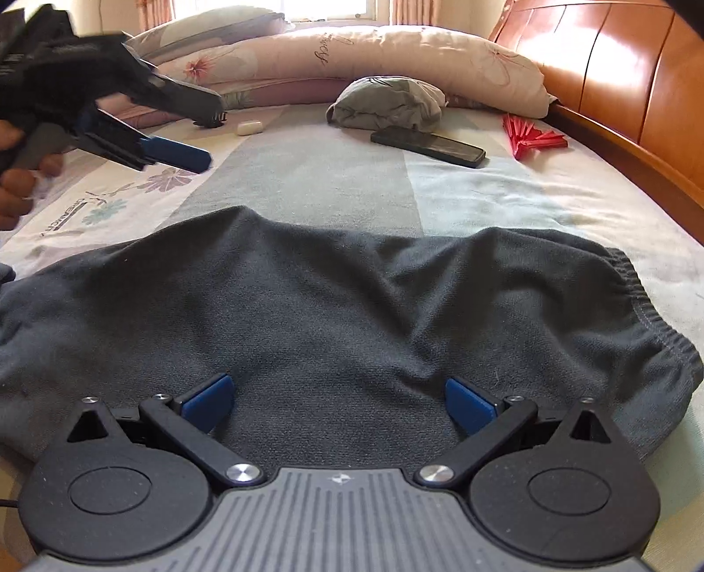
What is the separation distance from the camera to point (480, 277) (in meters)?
0.181

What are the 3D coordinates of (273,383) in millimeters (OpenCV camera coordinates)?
(-31, 38, 149)

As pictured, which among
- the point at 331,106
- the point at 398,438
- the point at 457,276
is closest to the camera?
the point at 398,438

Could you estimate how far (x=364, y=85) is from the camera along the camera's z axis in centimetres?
45.1

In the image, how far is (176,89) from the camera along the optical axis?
0.126 meters

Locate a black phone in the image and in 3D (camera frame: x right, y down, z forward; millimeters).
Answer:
(429,148), at (119, -208, 397)

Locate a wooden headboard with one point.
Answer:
(616, 79)

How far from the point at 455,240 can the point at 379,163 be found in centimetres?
21.2

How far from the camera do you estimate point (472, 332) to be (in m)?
0.163

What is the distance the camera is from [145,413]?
0.074 metres

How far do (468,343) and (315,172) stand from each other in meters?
0.267

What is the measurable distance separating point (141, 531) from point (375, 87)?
22.13 inches

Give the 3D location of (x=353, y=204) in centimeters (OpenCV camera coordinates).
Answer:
(1.1, -8.6, 28.2)

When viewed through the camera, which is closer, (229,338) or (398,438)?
(398,438)

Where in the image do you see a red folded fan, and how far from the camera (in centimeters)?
(533,139), 45.4 centimeters

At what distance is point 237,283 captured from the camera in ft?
0.647

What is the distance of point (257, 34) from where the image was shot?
65.7 cm

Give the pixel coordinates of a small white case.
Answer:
[250,128]

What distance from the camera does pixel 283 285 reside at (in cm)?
19.6

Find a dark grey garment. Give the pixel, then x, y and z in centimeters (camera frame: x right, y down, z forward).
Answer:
(330,299), at (-0.6, -0.2, 18.7)

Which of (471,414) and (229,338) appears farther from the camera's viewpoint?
(229,338)

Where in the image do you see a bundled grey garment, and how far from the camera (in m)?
[387,106], 0.454 m

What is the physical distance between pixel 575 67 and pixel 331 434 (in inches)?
40.30
